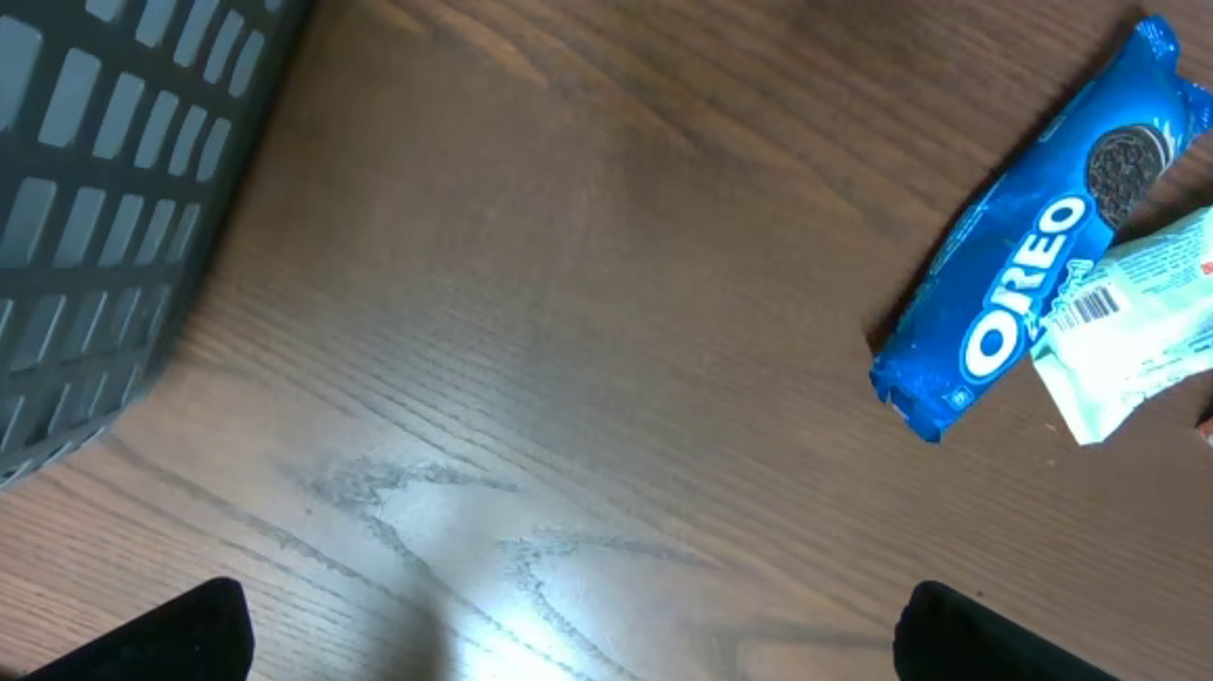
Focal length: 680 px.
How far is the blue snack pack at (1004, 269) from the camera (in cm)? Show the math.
Actual span ≈ 18.2 cm
Endpoints: (893, 402), (1177, 66)
Apparent span = sqrt((1177 - 893)^2 + (402 - 66)^2) = 440 px
Depth = focal length * actual span / apparent span = 680 * 18.2 / 440 = 28.1 cm
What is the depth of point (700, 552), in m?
0.346
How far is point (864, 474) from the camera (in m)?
0.338
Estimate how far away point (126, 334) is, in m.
0.270
